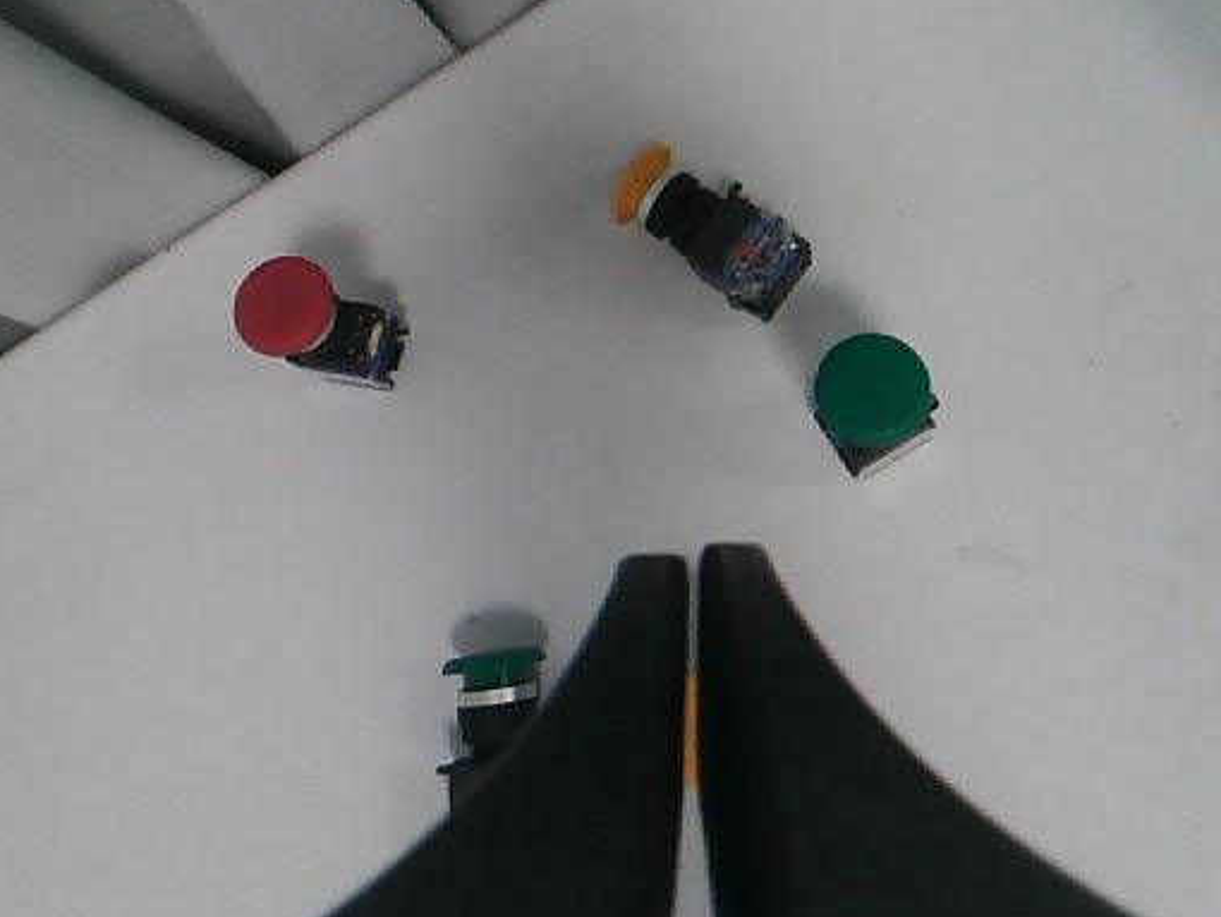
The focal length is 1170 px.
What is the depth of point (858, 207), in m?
0.486
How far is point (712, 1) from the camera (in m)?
0.523
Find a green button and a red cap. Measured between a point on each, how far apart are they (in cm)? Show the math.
Green button: at (875, 396), depth: about 38.7 cm
Red cap: at (283, 305), depth: about 43.2 cm
Difference across the image: about 21.3 cm
Depth difference = 43.2 - 38.7 = 4.5 cm
Distance = sqrt(difference across the image^2 + depth difference^2) = sqrt(21.3^2 + 4.5^2) = 21.8 cm
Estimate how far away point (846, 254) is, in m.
0.481
